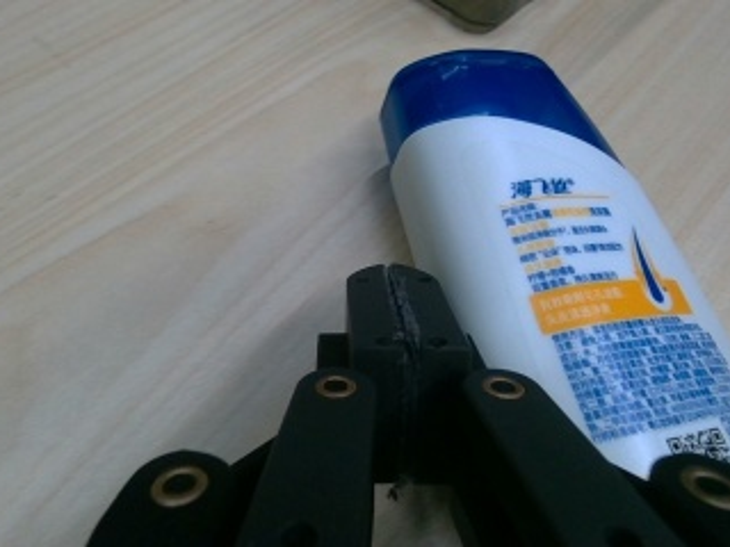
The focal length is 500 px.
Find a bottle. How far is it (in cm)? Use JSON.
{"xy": [534, 197], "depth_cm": 10.2}
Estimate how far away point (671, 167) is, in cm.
15.1
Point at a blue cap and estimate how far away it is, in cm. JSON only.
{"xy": [473, 83], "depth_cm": 11.6}
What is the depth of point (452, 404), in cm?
7.5
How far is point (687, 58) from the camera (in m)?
0.17
